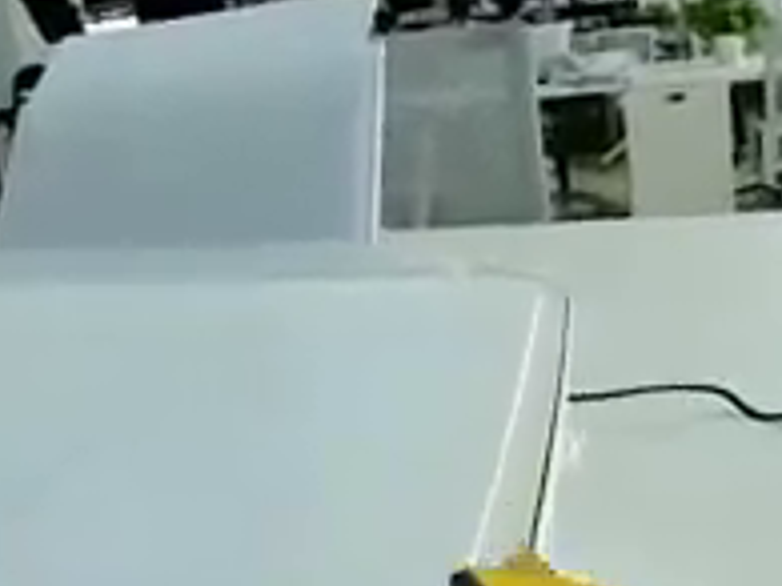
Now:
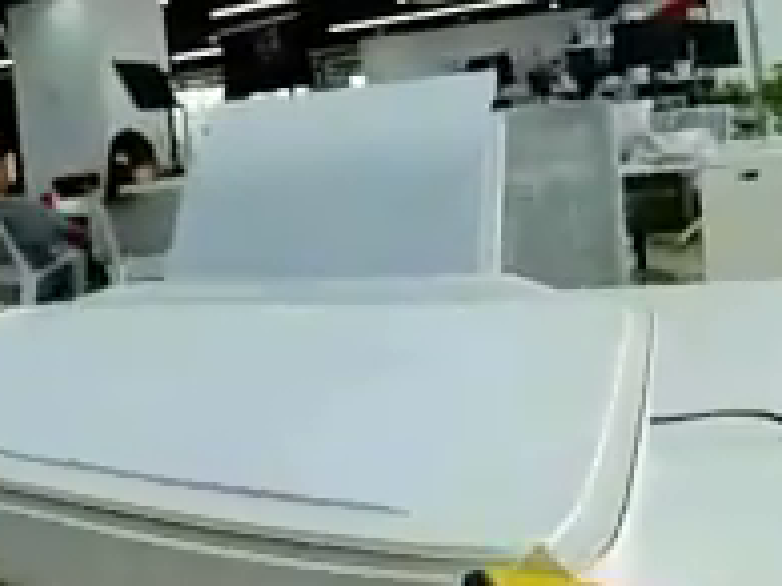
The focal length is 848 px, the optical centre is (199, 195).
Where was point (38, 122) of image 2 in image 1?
out of view
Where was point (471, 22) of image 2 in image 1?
out of view
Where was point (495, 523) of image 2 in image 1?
out of view
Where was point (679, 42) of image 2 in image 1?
out of view
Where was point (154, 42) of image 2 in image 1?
out of view
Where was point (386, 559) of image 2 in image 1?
out of view
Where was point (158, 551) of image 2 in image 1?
out of view
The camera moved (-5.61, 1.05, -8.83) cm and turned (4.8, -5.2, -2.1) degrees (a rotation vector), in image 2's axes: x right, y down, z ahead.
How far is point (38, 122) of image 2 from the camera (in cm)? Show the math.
Match in image 1: out of view, so can't triangulate
Depth ≈ 475.6 cm
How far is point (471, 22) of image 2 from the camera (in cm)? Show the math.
Match in image 1: out of view, so can't triangulate
Depth ≈ 496.5 cm
